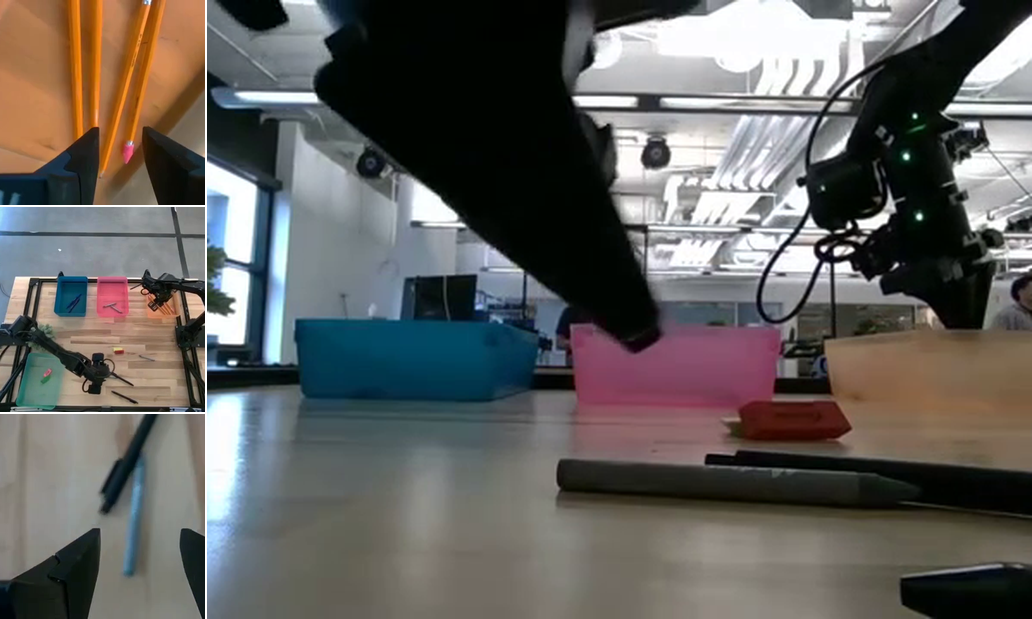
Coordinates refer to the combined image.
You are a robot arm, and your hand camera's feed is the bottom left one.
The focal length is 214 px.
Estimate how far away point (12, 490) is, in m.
0.157
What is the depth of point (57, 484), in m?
0.159
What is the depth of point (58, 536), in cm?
15.1
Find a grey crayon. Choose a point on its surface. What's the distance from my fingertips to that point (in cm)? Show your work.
Where the fingertips would meet: at (144, 539), depth: about 11.0 cm
Grey crayon: at (133, 516), depth: about 15.2 cm
Forward = object depth - fingertip depth = 15.2 - 11.0 = 4.2 cm
Right of the fingertips: about -0.4 cm
Down from the fingertips: about -0.9 cm
Distance = sqrt(forward^2 + right^2 + down^2) = sqrt(4.2^2 + (-0.4)^2 + (-0.9)^2) = 4.3 cm
